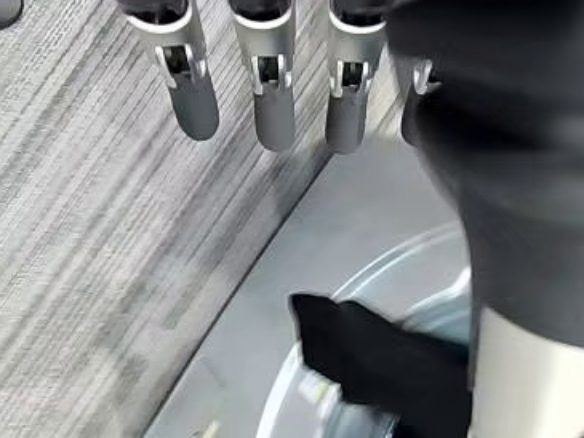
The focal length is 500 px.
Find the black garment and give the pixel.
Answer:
(392, 379)

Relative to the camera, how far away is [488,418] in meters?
0.092

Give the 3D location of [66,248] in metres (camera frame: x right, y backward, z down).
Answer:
(-0.241, -0.564, 0.033)

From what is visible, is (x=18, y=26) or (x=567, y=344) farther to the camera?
(x=18, y=26)

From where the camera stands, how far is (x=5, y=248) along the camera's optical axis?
0.538 meters

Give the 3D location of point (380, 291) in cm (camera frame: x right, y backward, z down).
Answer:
(8.9, -49.7, 7.5)

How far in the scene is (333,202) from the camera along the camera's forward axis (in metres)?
0.616

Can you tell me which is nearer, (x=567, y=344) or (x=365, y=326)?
(x=567, y=344)

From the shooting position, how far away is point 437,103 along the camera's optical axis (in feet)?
0.198

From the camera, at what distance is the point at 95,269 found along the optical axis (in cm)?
58.2

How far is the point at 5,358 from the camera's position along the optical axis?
1.845 feet

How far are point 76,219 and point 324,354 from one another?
0.304m

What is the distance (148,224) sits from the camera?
0.598 metres

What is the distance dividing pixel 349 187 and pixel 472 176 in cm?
55.7

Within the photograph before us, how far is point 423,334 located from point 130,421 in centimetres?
40.9

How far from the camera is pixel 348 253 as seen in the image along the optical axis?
546mm

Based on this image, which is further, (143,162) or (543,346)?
(143,162)

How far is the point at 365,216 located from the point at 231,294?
22.2 centimetres
